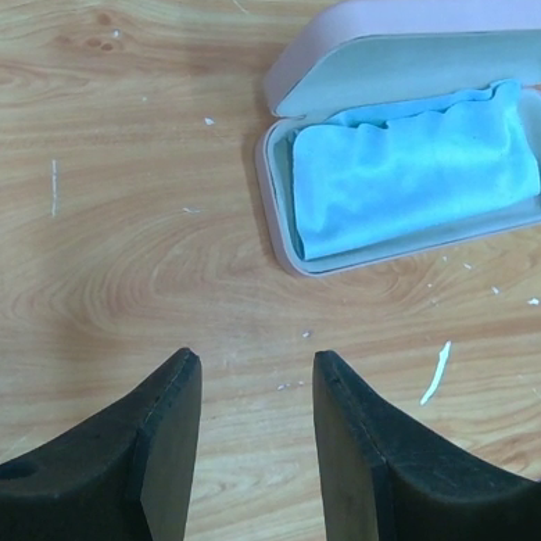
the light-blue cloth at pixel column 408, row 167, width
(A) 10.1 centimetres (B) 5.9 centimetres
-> B
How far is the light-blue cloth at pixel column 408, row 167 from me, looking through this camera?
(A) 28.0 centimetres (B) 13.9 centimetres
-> A
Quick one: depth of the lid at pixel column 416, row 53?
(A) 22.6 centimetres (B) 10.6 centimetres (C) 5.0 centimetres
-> A
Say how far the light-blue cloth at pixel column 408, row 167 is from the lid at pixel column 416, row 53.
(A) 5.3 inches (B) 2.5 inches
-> B
